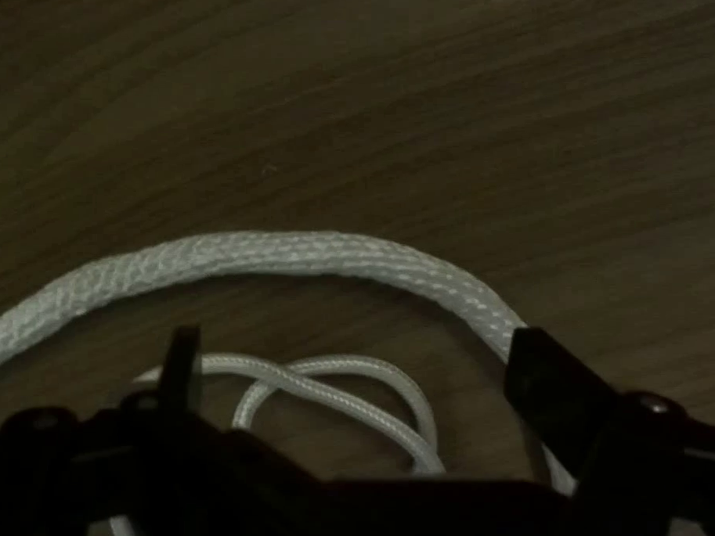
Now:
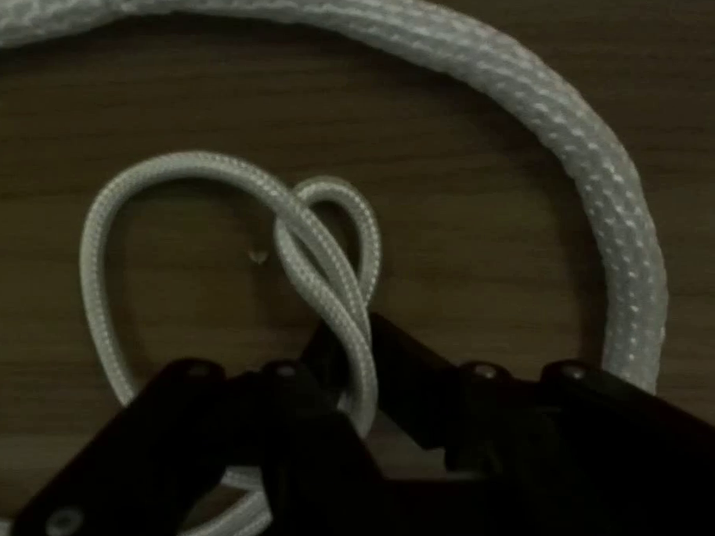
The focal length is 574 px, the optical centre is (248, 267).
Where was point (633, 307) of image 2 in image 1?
hidden
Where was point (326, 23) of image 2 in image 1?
[224, 273]
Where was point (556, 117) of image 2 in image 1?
[417, 280]
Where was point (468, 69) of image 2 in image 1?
[338, 269]
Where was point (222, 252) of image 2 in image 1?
hidden
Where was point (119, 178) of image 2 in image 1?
hidden
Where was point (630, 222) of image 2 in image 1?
[507, 332]
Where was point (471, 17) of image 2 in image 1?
[330, 232]
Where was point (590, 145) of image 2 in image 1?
[451, 291]
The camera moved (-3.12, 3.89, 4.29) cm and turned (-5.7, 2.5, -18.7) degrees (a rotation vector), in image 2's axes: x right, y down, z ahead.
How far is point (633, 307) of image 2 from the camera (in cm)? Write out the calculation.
Match in image 1: hidden, so can't triangulate
Depth ≈ 16.0 cm
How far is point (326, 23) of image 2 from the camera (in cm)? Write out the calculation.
Match in image 1: (224, 273)
Lens distortion: small
With the camera's turn undone = (224, 273) rotated by (5.7, -2.5, 18.7) degrees = (208, 205)
Parallax in y = 205 - 23 = 182 px
Pixels from centre = 205 - 267 = -62 px
Depth = (focal length · move down - pixels from centre · move ahead) / parallax = (574 · 3.89 - (-62) · 4.29) / 182 = (2232.86 - (-265.98)) / 182 = 2498.84 / 182 = 13.7 cm
